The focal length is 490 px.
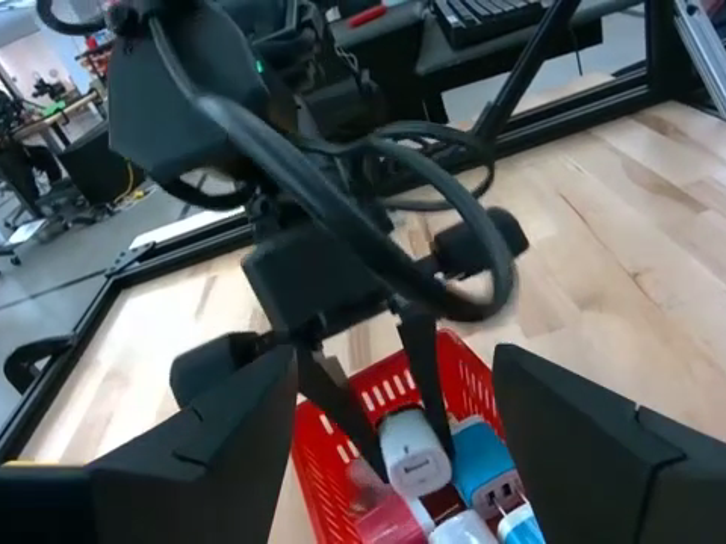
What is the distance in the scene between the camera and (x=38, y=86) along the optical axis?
14.376ft

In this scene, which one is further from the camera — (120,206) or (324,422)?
(120,206)

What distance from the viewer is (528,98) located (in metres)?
0.66

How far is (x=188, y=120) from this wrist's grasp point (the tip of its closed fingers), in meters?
0.12

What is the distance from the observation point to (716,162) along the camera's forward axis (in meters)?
0.43

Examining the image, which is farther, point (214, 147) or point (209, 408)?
point (214, 147)

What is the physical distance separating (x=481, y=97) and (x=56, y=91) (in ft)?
16.27

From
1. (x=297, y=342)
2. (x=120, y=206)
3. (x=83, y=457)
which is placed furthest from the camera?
(x=120, y=206)

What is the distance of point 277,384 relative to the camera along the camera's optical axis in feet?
0.28

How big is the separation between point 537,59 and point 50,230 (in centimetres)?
430.3

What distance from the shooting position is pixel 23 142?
3903 mm

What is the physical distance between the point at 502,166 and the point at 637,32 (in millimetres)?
354

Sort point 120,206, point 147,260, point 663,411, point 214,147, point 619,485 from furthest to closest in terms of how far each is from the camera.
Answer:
point 120,206 > point 147,260 > point 663,411 > point 214,147 > point 619,485

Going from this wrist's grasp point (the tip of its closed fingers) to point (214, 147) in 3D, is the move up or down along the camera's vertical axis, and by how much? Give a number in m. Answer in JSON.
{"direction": "up", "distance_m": 0.064}

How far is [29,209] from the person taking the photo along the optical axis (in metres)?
3.81

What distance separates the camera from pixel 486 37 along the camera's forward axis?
2.563 ft

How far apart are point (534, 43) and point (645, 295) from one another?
324 millimetres

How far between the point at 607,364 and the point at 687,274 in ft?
0.33

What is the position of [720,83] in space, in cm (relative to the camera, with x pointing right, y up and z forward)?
(35.1, 18.5, 48.5)

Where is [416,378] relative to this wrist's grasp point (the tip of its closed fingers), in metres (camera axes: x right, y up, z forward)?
(0.018, -0.032, 0.128)

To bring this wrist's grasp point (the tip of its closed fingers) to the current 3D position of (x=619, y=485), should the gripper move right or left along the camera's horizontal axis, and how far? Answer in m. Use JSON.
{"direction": "right", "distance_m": 0.026}

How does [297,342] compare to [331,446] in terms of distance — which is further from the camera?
[331,446]

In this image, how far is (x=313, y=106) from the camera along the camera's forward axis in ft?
1.69

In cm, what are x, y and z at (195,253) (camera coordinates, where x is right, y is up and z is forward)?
(-21.6, 2.4, 62.7)

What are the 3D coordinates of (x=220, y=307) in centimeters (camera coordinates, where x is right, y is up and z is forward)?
(-15.3, -3.8, 52.1)

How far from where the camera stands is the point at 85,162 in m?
3.72

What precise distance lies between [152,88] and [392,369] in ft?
0.65
